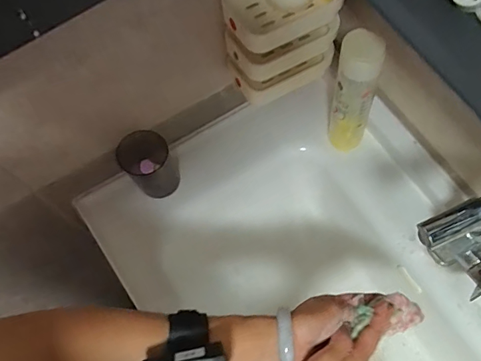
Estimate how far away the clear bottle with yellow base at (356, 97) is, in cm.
63.9
